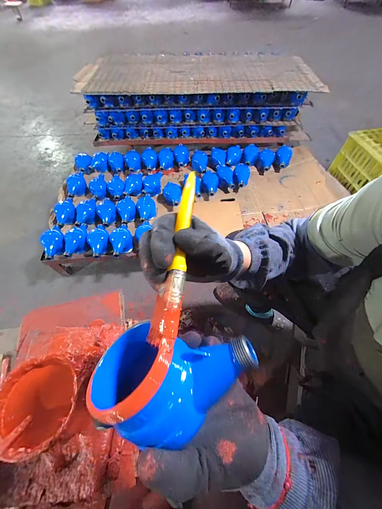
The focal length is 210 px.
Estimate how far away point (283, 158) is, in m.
1.126
